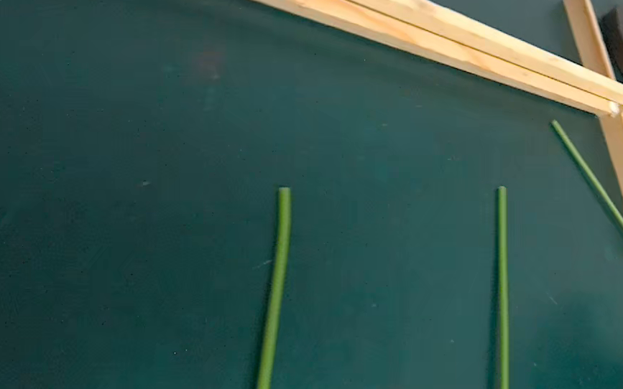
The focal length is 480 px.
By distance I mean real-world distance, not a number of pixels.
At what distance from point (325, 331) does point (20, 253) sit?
0.396ft

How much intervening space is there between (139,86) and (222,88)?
1.43 inches

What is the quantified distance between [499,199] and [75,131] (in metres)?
0.247

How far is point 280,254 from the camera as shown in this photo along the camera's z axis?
9.43 inches

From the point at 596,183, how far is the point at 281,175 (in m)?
0.297

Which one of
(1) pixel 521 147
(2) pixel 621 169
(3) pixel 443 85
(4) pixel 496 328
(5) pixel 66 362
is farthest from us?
(2) pixel 621 169

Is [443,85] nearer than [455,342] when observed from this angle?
No

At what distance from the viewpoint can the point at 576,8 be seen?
463 mm

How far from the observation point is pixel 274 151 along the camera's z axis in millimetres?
257

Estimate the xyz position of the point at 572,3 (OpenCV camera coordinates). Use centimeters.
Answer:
(28.2, -19.5, 46.9)

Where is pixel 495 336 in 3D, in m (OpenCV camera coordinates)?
(0.114, 0.083, 0.283)

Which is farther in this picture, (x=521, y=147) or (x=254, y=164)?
(x=521, y=147)

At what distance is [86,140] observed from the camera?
0.725 feet

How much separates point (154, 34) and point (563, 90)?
31.9 centimetres

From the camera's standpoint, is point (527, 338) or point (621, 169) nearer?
point (527, 338)

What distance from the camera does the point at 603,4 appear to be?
1.767 feet

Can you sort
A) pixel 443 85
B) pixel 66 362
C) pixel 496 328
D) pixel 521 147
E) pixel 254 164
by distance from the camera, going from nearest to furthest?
pixel 66 362, pixel 254 164, pixel 496 328, pixel 443 85, pixel 521 147

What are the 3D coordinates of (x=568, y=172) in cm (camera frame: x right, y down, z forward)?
(22.2, -1.8, 37.8)

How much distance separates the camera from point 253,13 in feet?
0.912

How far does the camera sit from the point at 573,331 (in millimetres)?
316

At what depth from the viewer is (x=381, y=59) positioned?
12.34 inches

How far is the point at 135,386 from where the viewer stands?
0.657 ft

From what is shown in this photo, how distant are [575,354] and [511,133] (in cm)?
16.1
